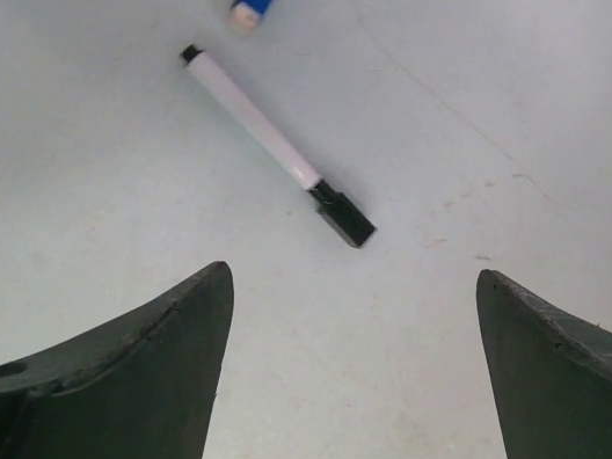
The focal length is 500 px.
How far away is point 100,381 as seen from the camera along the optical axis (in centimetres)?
7.8

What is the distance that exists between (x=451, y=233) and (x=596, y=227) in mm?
99

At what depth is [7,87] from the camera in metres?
0.181

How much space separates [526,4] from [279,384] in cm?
22.4

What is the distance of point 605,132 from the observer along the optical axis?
267mm

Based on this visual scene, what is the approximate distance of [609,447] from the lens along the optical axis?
0.068m

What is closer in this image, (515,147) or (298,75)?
(298,75)

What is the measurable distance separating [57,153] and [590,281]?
27.1 cm

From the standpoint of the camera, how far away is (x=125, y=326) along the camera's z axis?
10.5cm

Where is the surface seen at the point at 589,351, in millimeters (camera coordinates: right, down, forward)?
(49, 21, 81)

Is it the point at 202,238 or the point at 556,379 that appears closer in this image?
the point at 556,379

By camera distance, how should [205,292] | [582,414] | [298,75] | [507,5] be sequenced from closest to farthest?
1. [582,414]
2. [205,292]
3. [298,75]
4. [507,5]

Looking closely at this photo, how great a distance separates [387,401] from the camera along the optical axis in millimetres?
234

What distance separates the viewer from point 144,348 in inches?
3.68

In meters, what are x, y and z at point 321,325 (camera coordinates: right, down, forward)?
(0.008, 0.042, 0.222)

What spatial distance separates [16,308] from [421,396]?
17.6 cm

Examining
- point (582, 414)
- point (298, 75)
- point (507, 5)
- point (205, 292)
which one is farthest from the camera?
point (507, 5)

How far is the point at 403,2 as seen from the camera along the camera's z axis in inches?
8.82

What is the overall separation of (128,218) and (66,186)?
0.077 feet

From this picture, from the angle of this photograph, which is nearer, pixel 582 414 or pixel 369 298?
pixel 582 414

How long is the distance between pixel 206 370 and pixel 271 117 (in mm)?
114

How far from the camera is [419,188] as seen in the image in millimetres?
232

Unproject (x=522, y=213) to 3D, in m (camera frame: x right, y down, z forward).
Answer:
(0.114, -0.008, 0.252)
